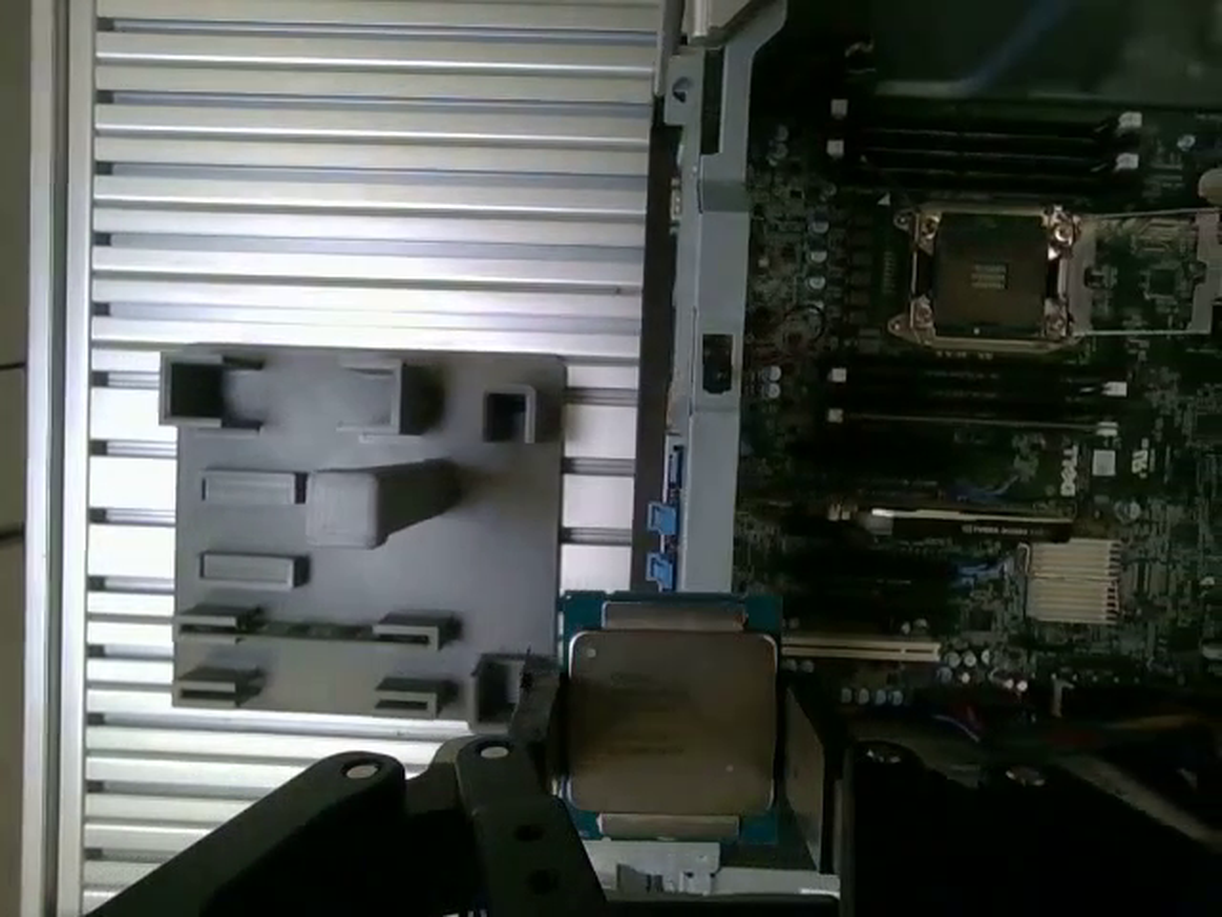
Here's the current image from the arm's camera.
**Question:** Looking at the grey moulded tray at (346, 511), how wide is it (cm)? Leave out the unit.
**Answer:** 21.7

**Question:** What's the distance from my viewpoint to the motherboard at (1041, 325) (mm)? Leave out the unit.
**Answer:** 395

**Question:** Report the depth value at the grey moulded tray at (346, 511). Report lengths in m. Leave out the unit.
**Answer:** 0.284

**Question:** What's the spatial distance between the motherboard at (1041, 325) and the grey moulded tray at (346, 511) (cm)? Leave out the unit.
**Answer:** 35.7

